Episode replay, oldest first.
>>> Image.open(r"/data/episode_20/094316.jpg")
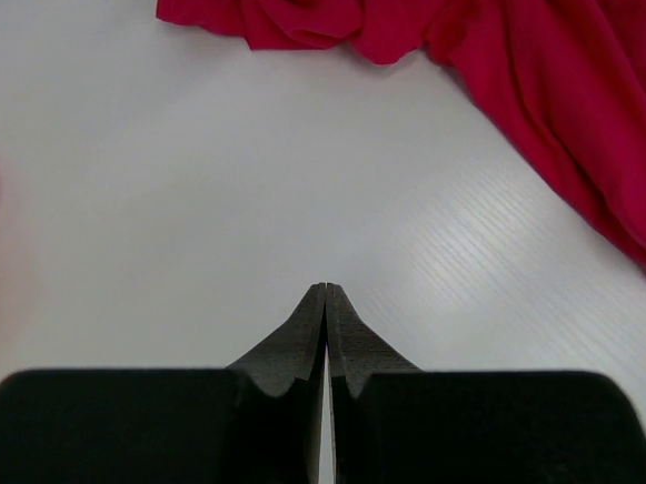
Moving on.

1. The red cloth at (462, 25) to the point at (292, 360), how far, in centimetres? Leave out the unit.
30.6
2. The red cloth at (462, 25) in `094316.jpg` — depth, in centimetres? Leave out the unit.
30.8
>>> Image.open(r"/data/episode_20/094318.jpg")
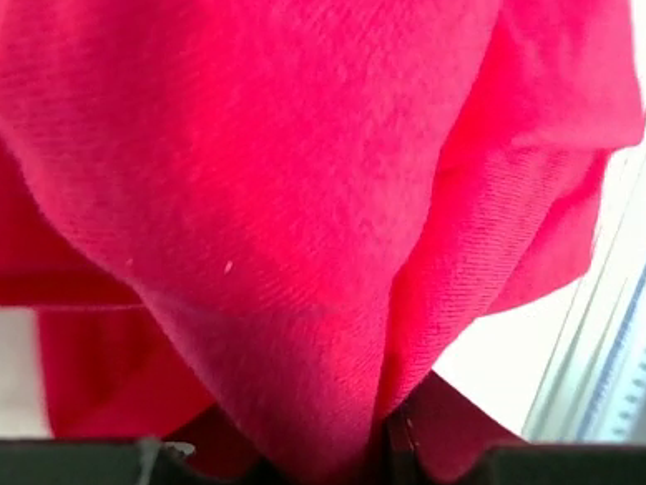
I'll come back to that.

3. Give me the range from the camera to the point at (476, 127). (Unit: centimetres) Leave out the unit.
9.5
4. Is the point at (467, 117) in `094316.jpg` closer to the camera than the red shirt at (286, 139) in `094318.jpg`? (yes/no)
No.
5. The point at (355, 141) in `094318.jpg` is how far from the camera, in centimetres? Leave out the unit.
7.4
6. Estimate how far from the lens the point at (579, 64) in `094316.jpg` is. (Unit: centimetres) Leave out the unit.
28.2
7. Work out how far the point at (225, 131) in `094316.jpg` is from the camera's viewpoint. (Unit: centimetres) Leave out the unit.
34.6
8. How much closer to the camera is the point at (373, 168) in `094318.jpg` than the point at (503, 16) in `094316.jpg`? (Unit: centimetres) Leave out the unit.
22.7
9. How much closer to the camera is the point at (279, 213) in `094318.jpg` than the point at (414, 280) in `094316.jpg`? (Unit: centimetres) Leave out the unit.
23.7
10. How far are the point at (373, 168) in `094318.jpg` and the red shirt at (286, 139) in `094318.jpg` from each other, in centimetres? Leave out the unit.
1.1
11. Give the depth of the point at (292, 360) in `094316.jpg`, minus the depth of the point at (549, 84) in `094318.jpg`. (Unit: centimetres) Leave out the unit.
-2.4
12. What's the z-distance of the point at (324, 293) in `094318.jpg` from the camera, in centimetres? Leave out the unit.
7.4
